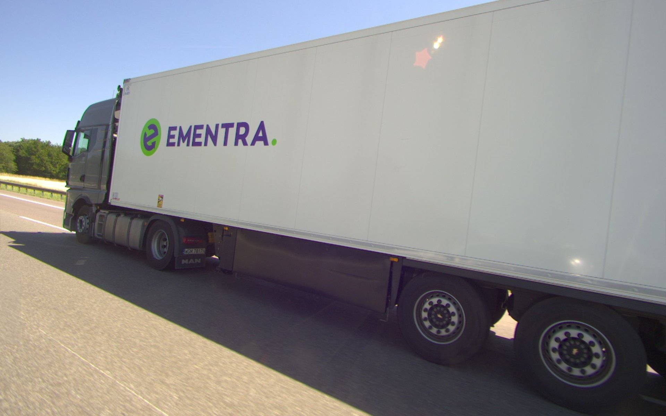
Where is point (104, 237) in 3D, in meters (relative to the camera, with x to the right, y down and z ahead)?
(-5.56, 0.47, 8.27)

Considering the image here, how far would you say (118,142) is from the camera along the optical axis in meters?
8.14

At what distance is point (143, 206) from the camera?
282 inches

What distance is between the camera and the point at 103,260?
23.8 ft

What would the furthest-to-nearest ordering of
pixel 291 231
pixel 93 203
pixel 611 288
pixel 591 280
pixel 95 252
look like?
pixel 93 203 → pixel 95 252 → pixel 291 231 → pixel 591 280 → pixel 611 288

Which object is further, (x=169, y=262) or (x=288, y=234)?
(x=169, y=262)

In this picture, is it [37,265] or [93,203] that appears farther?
[93,203]

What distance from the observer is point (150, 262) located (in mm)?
7665

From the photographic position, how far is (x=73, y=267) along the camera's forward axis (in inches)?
249

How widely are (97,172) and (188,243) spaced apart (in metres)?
4.00

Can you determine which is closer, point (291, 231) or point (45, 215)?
point (291, 231)

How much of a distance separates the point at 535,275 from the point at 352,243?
6.81 feet

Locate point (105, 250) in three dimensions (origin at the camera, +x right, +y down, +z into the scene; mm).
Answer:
(-5506, 770, 8245)

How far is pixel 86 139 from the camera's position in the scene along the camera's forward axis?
28.8ft

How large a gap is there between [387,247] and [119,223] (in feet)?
21.7

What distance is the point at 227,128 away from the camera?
19.6ft

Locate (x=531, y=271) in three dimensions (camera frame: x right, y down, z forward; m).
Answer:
(1.96, 0.51, 3.39)

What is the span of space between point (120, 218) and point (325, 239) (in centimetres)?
581

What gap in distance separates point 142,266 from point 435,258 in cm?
609

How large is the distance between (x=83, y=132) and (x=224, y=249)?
18.3 ft

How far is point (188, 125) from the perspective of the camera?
658 cm

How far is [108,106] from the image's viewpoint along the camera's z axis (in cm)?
879

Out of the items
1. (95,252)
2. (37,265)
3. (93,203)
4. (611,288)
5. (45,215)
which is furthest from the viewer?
(45,215)
